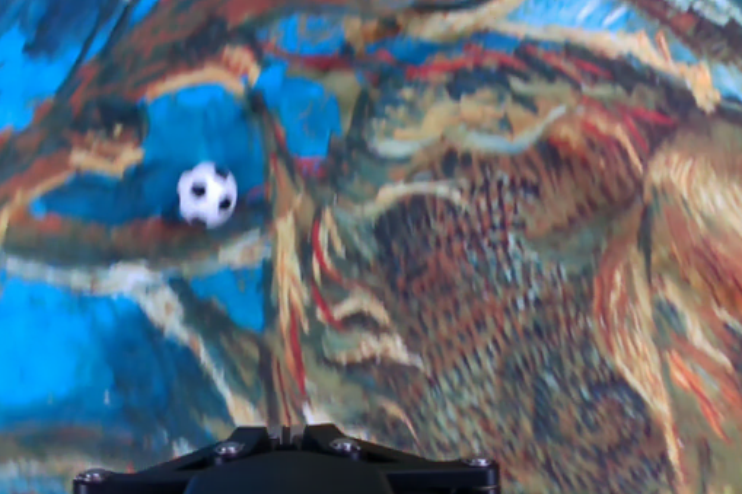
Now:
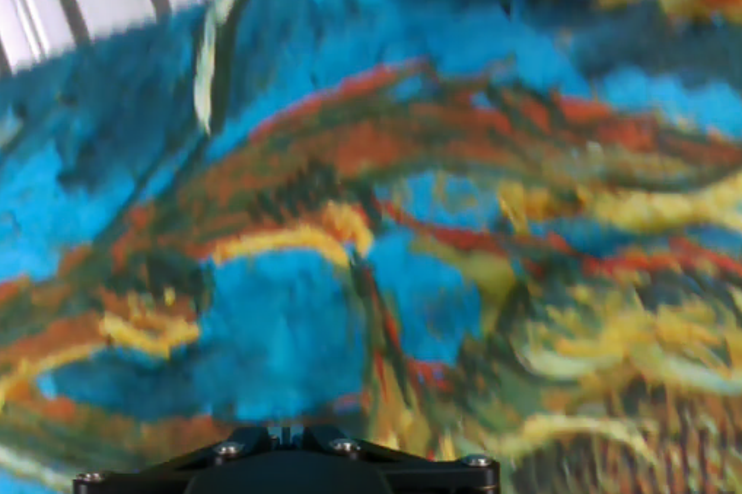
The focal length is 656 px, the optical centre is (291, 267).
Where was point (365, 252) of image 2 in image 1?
[254, 81]
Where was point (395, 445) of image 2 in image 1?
[291, 217]
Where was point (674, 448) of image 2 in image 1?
[481, 196]
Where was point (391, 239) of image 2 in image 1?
[272, 69]
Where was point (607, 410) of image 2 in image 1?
[432, 176]
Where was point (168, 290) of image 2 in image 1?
[117, 126]
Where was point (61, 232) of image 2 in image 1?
[31, 92]
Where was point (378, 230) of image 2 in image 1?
[262, 64]
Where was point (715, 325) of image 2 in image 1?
[499, 104]
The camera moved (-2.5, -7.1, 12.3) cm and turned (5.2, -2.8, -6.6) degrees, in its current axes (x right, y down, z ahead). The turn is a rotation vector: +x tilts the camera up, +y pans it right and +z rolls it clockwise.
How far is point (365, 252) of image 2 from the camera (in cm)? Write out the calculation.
Same point in image 1: (254, 81)
Lens distortion: small
Corrected for the turn = (254, 81) rotated by (-5.2, 2.8, 6.6) degrees = (304, 143)
Disparity in y = 143 - 252 = -109 px
Pixels from centre = 143 - 267 = -124 px
Depth = (focal length * move down - pixels from centre * move ahead) / disparity = (656 * (-7.1) - (-124) * 12.3) / (-109) = (-4657.6 - (-1525.2)) / (-109) = -3132.4 / (-109) = 28.7 cm
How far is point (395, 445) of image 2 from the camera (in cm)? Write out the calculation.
Same point in image 1: (291, 217)
Lens distortion: small
Corrected for the turn = (291, 217) rotated by (-5.2, 2.8, 6.6) degrees = (325, 279)
Disparity in y = 279 - 445 = -166 px
Pixels from centre = 279 - 267 = 12 px
Depth = (focal length * move down - pixels from centre * move ahead) / disparity = (656 * (-7.1) - 12 * 12.3) / (-166) = (-4657.6 - 147.6) / (-166) = -4805.2 / (-166) = 28.9 cm
